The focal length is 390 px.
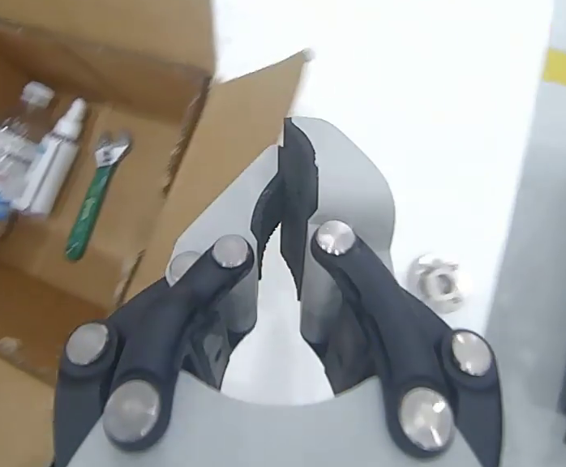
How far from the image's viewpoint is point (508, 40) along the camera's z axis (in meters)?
0.39

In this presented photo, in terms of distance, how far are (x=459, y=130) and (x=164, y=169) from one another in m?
0.33

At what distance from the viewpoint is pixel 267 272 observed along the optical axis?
1.375ft

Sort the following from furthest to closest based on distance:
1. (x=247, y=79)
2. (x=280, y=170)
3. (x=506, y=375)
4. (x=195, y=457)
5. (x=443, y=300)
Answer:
1. (x=506, y=375)
2. (x=443, y=300)
3. (x=247, y=79)
4. (x=280, y=170)
5. (x=195, y=457)

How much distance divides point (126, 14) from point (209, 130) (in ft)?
0.37

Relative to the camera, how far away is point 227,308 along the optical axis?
89mm

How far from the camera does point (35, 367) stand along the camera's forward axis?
28.2cm

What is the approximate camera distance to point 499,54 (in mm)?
394

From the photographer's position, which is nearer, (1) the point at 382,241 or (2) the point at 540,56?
(1) the point at 382,241

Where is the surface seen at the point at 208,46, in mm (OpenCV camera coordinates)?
(-54, -130, 257)

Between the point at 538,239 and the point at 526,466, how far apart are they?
0.49 meters

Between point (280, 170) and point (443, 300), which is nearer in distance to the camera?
point (280, 170)

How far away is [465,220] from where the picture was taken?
392 mm

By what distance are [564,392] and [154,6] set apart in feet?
3.62

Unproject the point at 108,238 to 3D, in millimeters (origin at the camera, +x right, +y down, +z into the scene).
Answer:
(-195, 6, 443)

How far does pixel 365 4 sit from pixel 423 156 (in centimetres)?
19.7

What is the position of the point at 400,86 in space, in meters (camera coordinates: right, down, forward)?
(0.129, -0.161, 0.408)

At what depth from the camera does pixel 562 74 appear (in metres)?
0.94

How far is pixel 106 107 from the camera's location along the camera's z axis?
0.46 metres

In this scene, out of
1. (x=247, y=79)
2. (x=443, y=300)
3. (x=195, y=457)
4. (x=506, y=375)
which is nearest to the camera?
(x=195, y=457)

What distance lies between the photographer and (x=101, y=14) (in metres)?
0.27

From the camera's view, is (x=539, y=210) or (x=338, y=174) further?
(x=539, y=210)

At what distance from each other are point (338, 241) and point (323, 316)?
0.064 ft
